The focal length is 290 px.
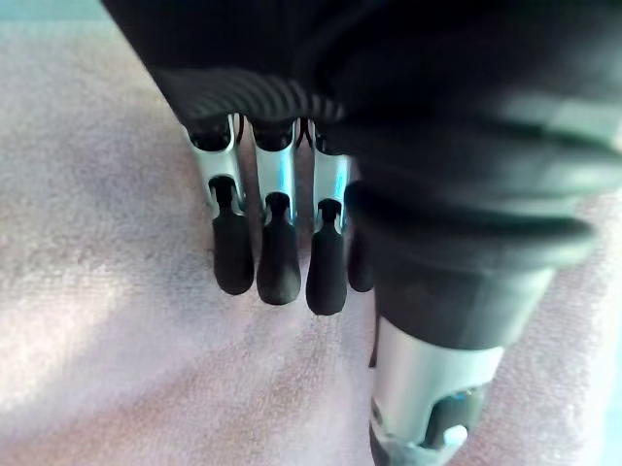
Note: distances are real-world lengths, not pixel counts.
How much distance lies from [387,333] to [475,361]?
0.021 metres

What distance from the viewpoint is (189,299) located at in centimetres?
11.4

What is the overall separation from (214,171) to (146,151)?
2.7 centimetres

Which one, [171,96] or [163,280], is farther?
[163,280]

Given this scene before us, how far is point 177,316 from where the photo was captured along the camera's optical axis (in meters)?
0.113

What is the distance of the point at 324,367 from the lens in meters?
0.131

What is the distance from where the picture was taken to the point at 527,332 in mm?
148

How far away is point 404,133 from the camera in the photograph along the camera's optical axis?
0.171ft

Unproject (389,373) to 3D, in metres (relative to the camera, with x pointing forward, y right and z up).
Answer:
(0.079, 0.019, -0.035)

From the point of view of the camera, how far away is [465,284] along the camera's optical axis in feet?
0.204

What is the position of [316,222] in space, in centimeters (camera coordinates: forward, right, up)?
(12.5, -0.1, 0.8)

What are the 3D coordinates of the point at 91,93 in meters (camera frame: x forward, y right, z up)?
(0.104, -0.081, 0.053)

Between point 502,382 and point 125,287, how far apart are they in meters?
0.174

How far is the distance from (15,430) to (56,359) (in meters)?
0.027

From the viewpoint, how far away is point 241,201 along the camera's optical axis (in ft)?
0.378

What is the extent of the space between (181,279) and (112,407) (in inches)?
2.03

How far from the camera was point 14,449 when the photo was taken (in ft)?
0.317

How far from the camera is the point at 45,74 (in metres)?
0.101

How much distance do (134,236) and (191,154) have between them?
3.7 centimetres

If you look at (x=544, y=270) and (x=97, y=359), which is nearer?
(x=544, y=270)
